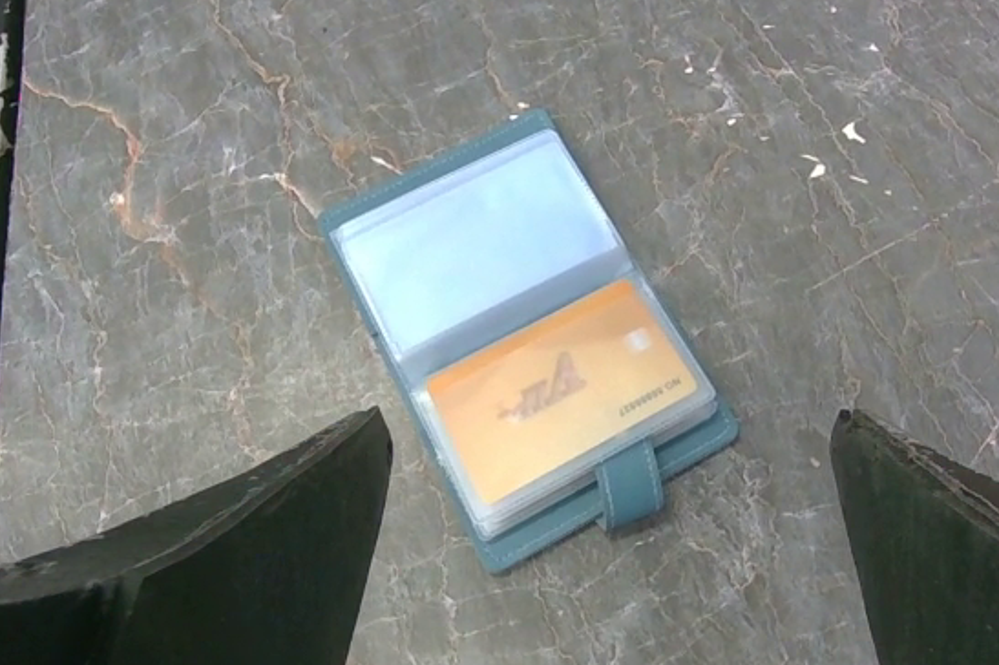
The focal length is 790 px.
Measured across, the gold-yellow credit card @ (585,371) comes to 5.1 cm.
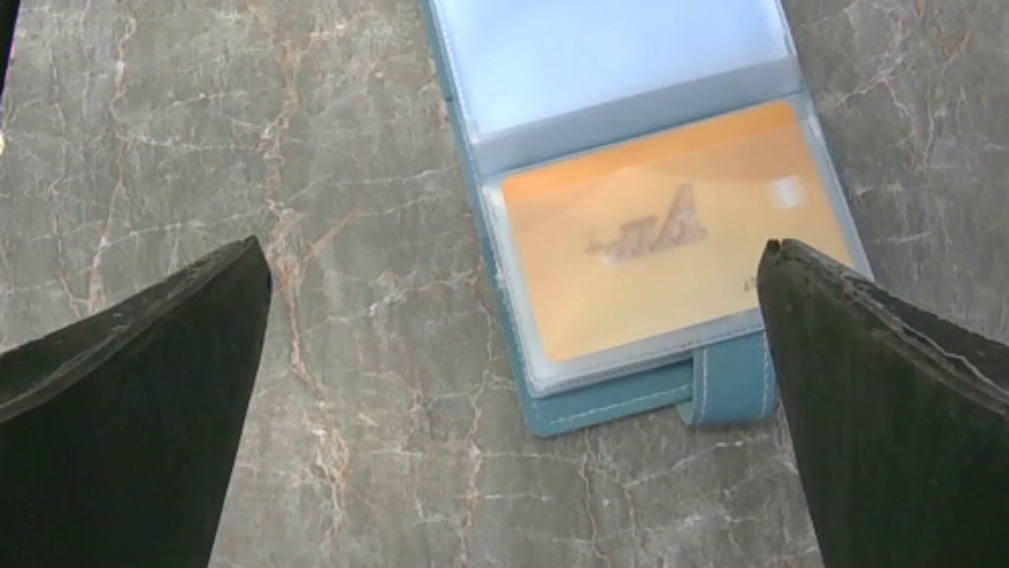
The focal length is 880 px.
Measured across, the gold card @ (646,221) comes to 5.3 cm.
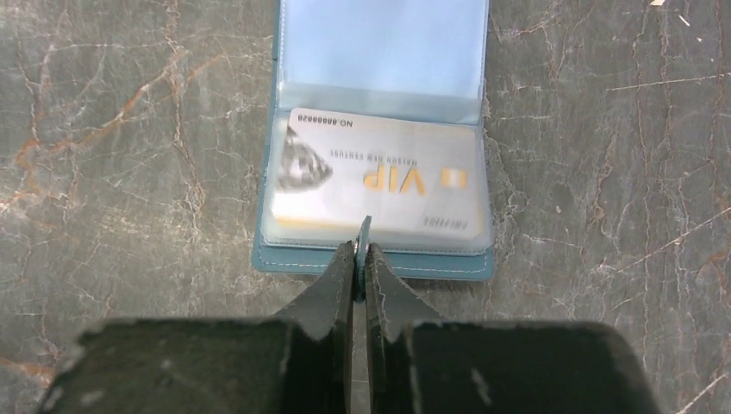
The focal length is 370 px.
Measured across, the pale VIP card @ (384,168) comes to 5.1 cm.
